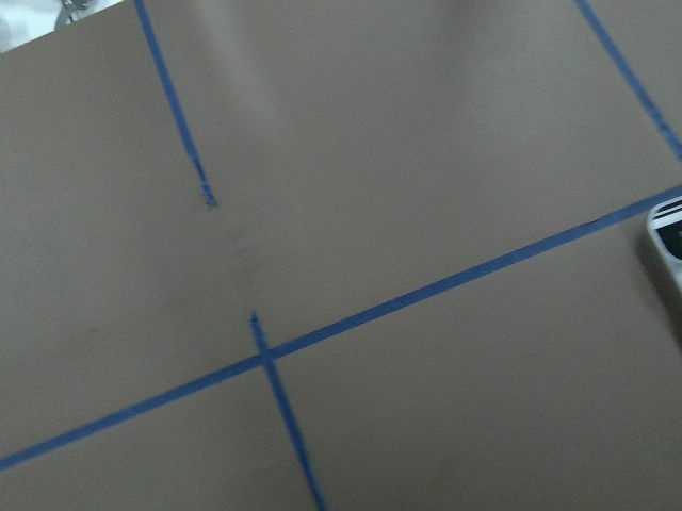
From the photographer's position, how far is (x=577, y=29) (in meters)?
0.453

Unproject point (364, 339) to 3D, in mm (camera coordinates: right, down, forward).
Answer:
(20, 69, 424)

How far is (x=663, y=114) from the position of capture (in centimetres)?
42.8

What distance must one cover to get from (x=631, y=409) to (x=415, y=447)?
0.564ft

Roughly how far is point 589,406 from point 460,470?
114 millimetres

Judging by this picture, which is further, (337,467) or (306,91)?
(306,91)

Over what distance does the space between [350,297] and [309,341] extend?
0.052m

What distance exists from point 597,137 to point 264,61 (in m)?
0.315

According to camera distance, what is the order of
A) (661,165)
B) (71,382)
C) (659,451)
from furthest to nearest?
(71,382) > (661,165) > (659,451)

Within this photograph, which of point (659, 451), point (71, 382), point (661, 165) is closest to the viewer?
point (659, 451)

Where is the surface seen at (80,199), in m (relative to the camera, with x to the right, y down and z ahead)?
(-0.254, -0.057, 0.483)

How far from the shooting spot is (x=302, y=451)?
1.353 feet

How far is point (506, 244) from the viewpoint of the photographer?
42.4 centimetres

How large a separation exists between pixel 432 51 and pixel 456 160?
11.0 cm

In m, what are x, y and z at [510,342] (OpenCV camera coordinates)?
(0.140, 0.069, 0.408)

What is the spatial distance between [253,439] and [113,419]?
128mm

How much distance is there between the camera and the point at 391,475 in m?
0.401

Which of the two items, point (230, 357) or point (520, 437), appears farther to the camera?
point (230, 357)

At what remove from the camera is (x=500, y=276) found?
420mm

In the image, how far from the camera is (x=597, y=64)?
1.457 feet

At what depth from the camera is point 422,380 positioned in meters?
0.411

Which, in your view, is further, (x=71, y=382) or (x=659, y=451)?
(x=71, y=382)

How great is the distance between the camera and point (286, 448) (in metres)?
0.415
